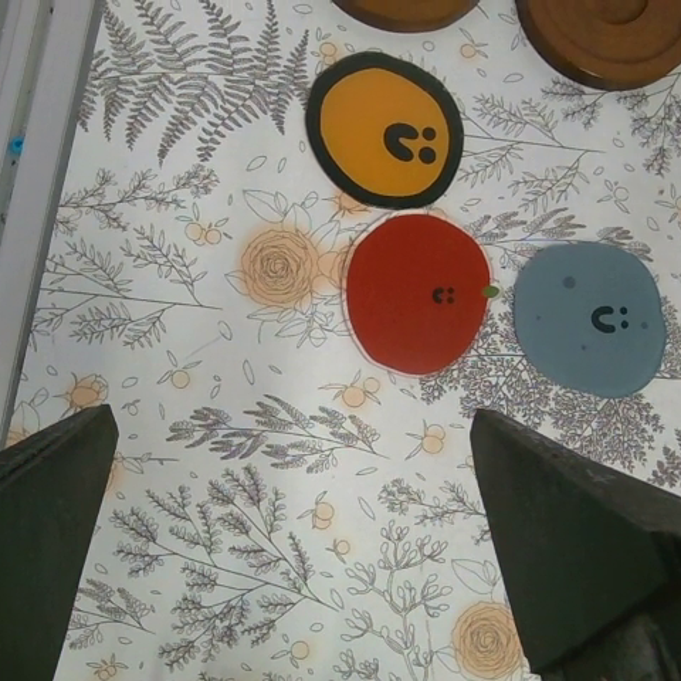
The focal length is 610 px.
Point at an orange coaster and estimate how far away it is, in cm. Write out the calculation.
Position in the image: (382, 114)
Opposite edges: (308, 106), (460, 157)
Size in pixels = √((460 - 308)² + (157 - 106)²) = 160 px
True size ≈ 8.7 cm
Depth = focal length · true size / size in pixels = 610 · 8.7 / 160 = 33.2 cm
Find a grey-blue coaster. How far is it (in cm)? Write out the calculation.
Position in the image: (590, 332)
Opposite edges: (514, 320), (664, 320)
Size in pixels = 664 - 514 = 150 px
True size ≈ 8.5 cm
Depth = focal length · true size / size in pixels = 610 · 8.5 / 150 = 34.6 cm
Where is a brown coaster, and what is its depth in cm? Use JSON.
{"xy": [612, 43], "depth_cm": 33.5}
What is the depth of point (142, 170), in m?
0.320
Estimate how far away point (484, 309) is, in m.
0.325
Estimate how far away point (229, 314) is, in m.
0.316
